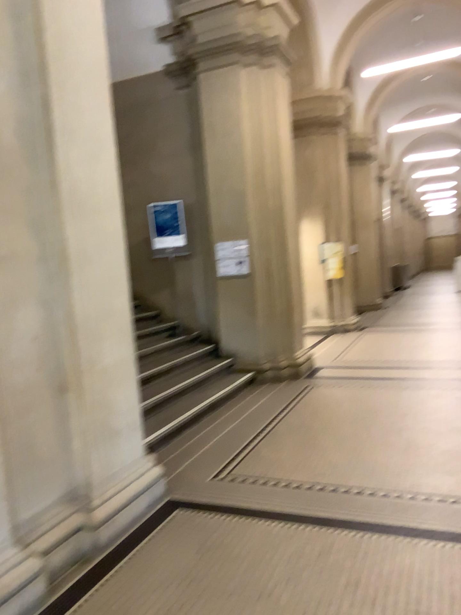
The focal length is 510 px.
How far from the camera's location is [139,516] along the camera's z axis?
307cm

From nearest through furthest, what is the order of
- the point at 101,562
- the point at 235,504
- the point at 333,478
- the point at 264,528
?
the point at 101,562 → the point at 264,528 → the point at 235,504 → the point at 333,478

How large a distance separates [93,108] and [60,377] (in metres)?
1.58

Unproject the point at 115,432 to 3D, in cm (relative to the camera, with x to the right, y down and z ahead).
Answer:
(-70, 77, 308)

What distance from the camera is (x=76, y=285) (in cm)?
281

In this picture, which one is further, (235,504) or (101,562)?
(235,504)

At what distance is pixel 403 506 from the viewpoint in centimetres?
299

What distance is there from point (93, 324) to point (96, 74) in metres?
1.48

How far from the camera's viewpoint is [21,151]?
258cm

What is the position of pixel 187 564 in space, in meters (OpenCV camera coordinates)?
(-0.22, 1.31, 2.58)

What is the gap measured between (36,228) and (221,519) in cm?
197

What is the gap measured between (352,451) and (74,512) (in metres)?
2.12

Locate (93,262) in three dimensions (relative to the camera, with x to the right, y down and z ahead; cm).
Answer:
(-80, -26, 297)

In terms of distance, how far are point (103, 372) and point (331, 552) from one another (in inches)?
62.5

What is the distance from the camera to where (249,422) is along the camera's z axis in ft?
15.6

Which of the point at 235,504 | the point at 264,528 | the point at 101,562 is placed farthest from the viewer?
the point at 235,504

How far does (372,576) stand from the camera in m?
2.37

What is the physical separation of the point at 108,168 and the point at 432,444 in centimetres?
308

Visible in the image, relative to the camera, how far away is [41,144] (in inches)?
105

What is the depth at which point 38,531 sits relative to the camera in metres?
2.53

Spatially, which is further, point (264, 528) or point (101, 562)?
point (264, 528)

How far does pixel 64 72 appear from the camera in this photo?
2803 mm

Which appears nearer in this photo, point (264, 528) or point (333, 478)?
point (264, 528)
